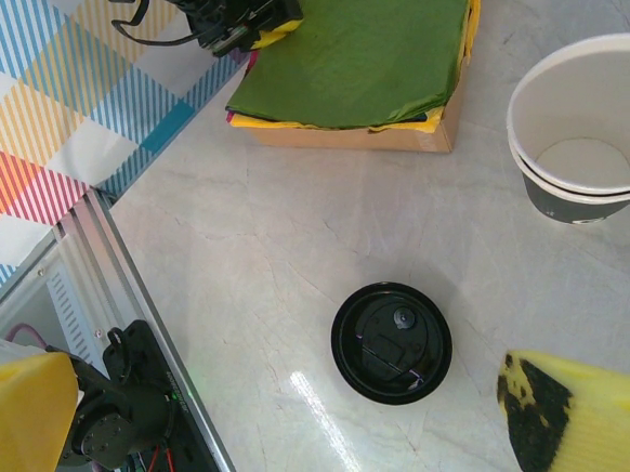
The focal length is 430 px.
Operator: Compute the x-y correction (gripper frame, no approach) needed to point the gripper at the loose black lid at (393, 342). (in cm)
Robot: Right: 8.9 cm, down: 17.0 cm
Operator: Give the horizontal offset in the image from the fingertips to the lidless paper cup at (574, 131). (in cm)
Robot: Right: 20.9 cm
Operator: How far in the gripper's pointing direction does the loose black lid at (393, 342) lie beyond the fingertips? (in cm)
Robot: 19.1 cm
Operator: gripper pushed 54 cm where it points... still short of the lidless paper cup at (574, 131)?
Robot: Nope
